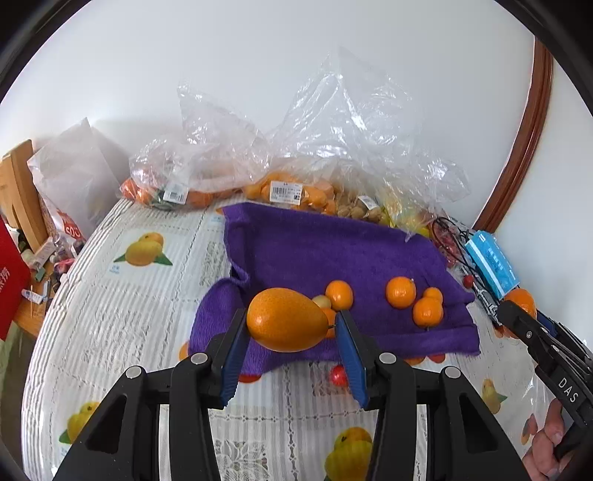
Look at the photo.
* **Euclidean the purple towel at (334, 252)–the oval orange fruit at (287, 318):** 9.8 in
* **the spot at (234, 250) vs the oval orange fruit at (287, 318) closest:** the oval orange fruit at (287, 318)
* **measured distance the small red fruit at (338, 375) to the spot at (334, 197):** 12.0 in
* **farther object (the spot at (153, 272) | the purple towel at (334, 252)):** the purple towel at (334, 252)
